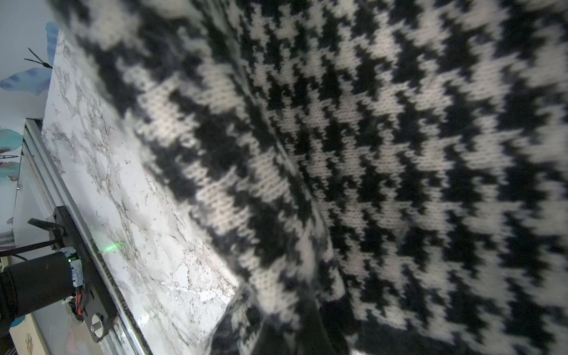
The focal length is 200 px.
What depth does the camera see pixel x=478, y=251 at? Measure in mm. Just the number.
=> 89
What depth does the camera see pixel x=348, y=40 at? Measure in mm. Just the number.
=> 106
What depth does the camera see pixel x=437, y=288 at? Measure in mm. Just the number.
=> 97
